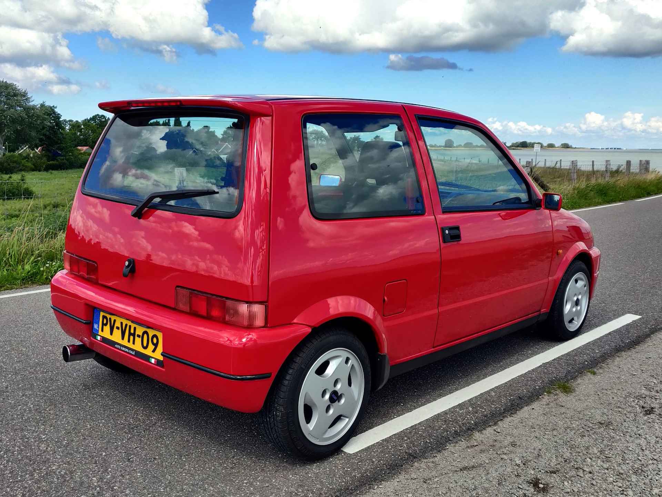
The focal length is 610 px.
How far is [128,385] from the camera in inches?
152

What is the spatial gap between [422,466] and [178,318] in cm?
137

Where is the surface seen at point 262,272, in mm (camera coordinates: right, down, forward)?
(-300, 104, 2654)

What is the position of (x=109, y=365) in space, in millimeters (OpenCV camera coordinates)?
(-1406, 742, 3863)

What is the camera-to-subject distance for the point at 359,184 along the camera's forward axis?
3.17m

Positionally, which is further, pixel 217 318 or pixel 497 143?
pixel 497 143

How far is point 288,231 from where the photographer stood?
275 cm

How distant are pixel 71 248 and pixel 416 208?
1.99 meters

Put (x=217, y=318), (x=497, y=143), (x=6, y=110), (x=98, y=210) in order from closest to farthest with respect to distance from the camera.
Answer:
(x=217, y=318) < (x=98, y=210) < (x=497, y=143) < (x=6, y=110)

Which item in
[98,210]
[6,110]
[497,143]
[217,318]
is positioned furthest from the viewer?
[6,110]

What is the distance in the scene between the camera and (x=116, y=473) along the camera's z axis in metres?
2.87

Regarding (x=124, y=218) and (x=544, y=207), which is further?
(x=544, y=207)

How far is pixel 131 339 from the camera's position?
9.97 feet

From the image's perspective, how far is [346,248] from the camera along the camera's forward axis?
2967 millimetres

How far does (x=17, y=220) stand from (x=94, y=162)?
240 inches

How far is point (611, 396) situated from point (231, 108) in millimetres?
2873

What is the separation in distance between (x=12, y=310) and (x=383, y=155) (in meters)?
4.01

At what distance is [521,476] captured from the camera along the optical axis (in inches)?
113

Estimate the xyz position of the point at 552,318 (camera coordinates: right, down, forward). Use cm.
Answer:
(171, 54, 470)

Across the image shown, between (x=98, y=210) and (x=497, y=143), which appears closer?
(x=98, y=210)

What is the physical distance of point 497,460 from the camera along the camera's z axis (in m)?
3.01

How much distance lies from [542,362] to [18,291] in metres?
5.17

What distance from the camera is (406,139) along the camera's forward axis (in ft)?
11.4
